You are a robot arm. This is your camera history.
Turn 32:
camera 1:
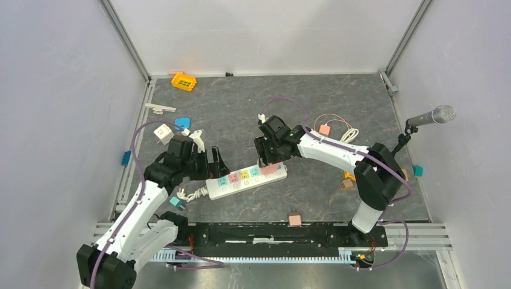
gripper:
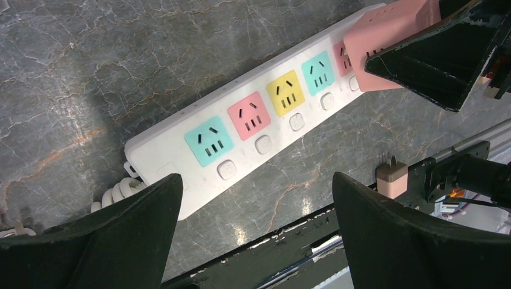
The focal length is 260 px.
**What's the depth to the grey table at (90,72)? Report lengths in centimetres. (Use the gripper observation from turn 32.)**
19.4

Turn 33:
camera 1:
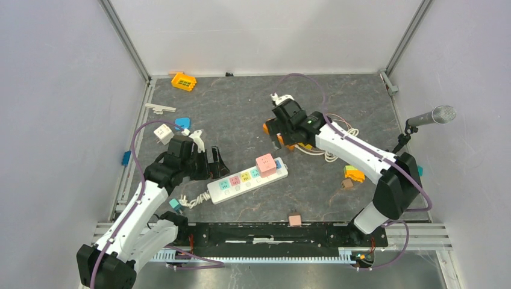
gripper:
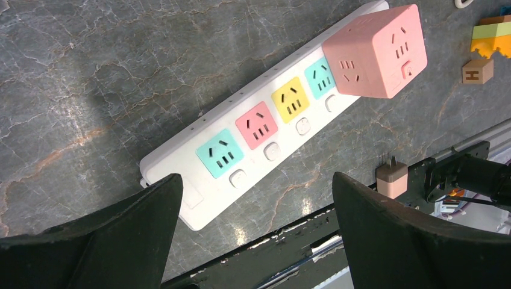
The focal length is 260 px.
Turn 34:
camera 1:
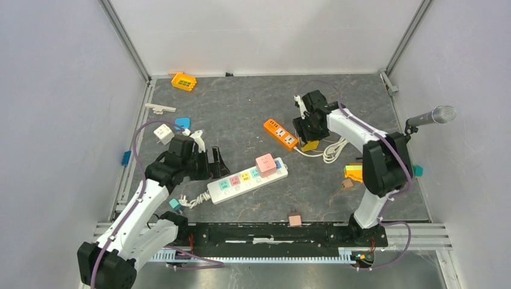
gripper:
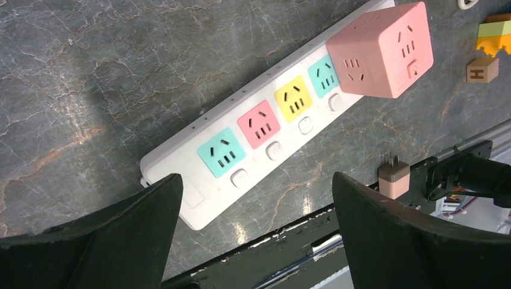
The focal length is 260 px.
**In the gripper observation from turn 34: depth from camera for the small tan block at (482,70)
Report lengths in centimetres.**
40.5

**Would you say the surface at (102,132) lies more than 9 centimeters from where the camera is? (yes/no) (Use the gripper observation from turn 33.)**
yes

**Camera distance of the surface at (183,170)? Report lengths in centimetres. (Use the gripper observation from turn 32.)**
21.4

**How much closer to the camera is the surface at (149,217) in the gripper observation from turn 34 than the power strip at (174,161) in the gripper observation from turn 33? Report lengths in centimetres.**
10.6

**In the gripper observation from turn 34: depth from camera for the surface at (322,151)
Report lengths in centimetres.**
32.0

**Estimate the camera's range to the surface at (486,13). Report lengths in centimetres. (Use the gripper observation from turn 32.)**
14.7

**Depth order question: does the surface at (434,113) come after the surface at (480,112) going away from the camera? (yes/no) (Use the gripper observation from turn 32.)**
no

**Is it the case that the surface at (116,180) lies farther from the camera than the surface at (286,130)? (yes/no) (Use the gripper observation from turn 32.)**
no

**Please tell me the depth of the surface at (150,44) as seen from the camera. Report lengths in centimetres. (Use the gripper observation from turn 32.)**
20.8

